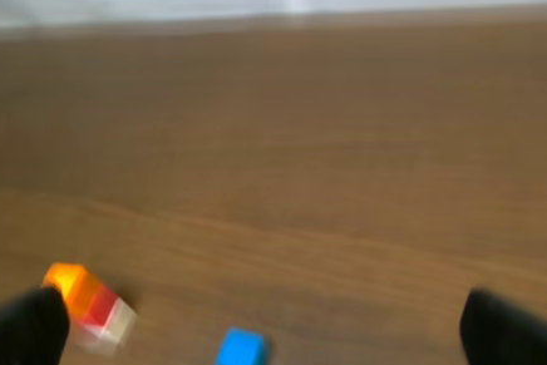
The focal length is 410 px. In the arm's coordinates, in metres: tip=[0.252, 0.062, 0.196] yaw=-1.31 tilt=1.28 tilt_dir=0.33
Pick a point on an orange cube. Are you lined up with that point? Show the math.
Orange cube: pixel (78, 290)
Spot straight below the gripper: below the picture
Gap right in the picture ≈ -0.162 m
Gap up in the picture ≈ 0.098 m
Picture right, in the arm's axes = (cos(yaw), sin(yaw)) = (cos(-1.31), sin(-1.31)) = (0.258, -0.966)
Picture up, in the arm's axes = (-sin(yaw), cos(yaw)) = (0.966, 0.258)
Move = gap right * picture right + gap up * picture up = -0.162 * (0.258, -0.966) + 0.098 * (0.966, 0.258) = (0.053, 0.182) m
New position = tip + move = (0.252, 0.062) + (0.053, 0.182) = (0.305, 0.244) m
Length of the move = sqrt(0.053^2 + 0.182^2) = 0.190 m
Lined up (within 0.02 m)? 0.190 >= 0.02, so no
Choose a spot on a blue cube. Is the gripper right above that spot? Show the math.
Blue cube: pixel (240, 354)
Spot straight below the gripper: below the picture
Gap right in the picture ≈ -0.051 m
Gap up in the picture ≈ 0.063 m
Picture right, in the arm's axes = (cos(yaw), sin(yaw)) = (cos(-1.31), sin(-1.31)) = (0.258, -0.966)
Picture up, in the arm's axes = (-sin(yaw), cos(yaw)) = (0.966, 0.258)
Move = gap right * picture right + gap up * picture up = -0.051 * (0.258, -0.966) + 0.063 * (0.966, 0.258) = (0.048, 0.066) m
New position = tip + move = (0.252, 0.062) + (0.048, 0.066) = (0.300, 0.128) m
Length of the move = sqrt(0.048^2 + 0.066^2) = 0.082 m
Lined up (within 0.02 m)? 0.082 >= 0.02, so no
